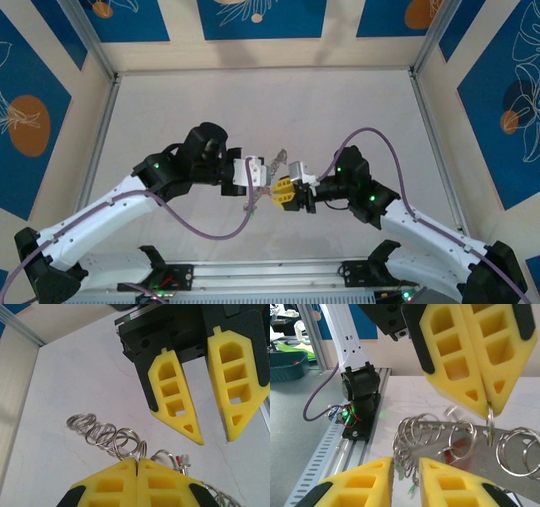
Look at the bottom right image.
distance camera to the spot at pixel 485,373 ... 77 mm
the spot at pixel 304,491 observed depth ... 307 mm
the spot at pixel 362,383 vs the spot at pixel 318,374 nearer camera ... the spot at pixel 362,383
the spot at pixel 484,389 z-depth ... 79 mm
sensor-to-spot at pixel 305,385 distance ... 622 mm
